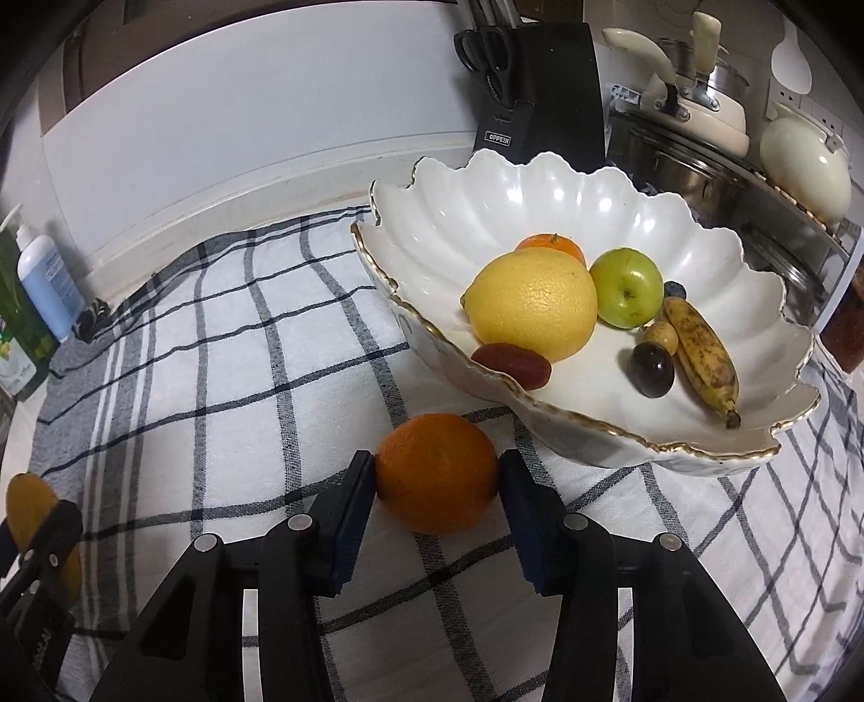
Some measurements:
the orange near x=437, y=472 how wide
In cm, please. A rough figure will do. Roughly 4 cm.
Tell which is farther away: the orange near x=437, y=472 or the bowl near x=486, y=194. The bowl is more distant.
